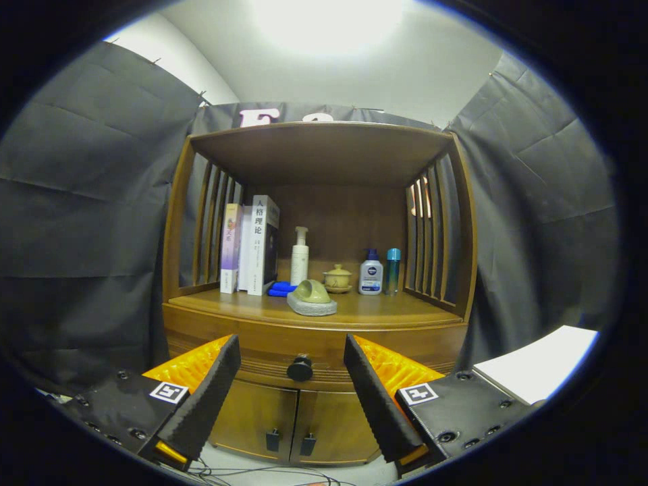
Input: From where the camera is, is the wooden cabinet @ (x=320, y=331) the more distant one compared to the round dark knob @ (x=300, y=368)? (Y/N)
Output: Y.
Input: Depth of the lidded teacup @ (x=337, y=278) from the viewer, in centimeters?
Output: 56.7 cm.
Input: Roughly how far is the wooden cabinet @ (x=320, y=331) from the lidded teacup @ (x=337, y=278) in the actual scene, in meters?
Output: 0.279 m.
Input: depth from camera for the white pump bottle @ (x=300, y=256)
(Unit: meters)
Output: 0.567 m.
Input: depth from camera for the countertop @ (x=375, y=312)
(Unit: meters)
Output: 0.380 m.
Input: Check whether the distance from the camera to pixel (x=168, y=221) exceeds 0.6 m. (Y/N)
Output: N.
